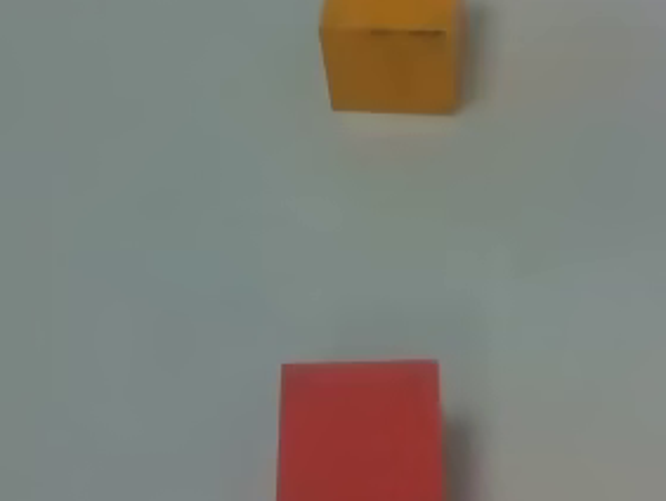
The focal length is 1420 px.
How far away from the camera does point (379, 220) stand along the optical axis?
17.48 inches

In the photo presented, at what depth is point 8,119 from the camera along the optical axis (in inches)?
19.17

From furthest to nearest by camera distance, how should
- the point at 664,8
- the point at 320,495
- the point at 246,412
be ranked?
the point at 664,8
the point at 246,412
the point at 320,495

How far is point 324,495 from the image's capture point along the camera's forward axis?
0.349m

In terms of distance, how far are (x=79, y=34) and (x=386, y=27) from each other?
130mm

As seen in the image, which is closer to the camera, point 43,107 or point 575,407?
point 575,407

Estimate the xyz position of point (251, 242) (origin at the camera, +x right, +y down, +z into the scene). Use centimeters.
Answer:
(-2.5, -0.3, 44.4)

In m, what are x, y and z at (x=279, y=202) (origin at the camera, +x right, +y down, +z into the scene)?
(-0.017, -0.015, 0.453)

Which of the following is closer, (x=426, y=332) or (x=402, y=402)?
(x=402, y=402)

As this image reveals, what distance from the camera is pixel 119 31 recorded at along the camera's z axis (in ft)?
1.662

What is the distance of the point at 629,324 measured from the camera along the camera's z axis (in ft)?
1.351

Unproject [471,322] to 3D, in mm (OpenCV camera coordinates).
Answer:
(40, 21, 418)

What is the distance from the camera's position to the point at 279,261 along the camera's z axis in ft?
1.439

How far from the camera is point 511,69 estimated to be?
476 mm

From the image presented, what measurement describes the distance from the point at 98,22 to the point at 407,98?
12.5cm

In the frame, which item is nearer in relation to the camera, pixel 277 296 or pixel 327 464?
pixel 327 464

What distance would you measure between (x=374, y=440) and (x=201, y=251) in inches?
4.41

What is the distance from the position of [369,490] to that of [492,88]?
0.171m

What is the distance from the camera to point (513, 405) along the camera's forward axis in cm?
40.0

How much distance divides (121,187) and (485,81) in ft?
0.410

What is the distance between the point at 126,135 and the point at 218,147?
0.033m

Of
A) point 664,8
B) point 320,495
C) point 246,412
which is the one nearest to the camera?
point 320,495

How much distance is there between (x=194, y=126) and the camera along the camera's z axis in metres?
0.476
